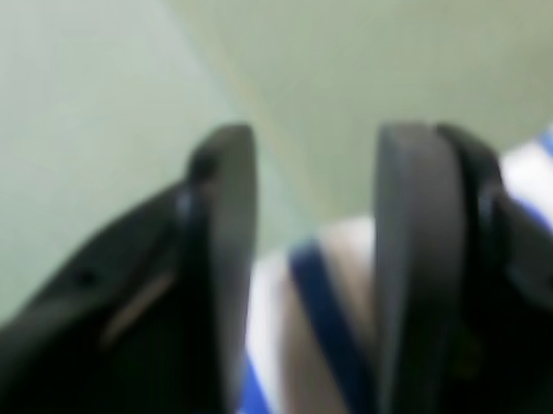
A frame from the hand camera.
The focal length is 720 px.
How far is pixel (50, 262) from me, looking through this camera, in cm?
18
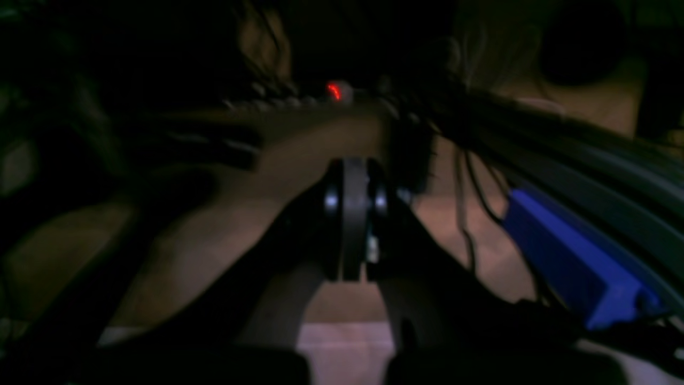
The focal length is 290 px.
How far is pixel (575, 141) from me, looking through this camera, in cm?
24
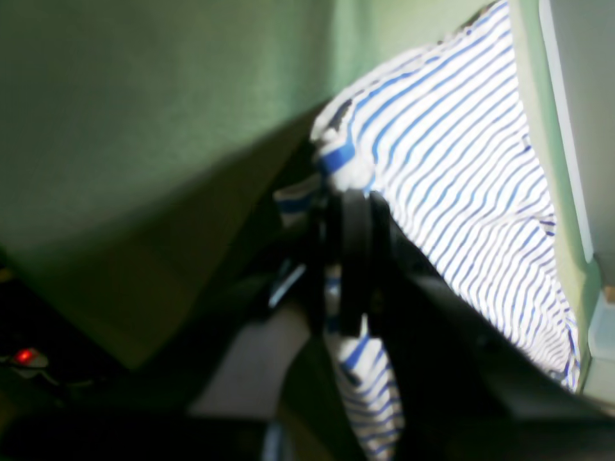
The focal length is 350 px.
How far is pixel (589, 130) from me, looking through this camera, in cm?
60
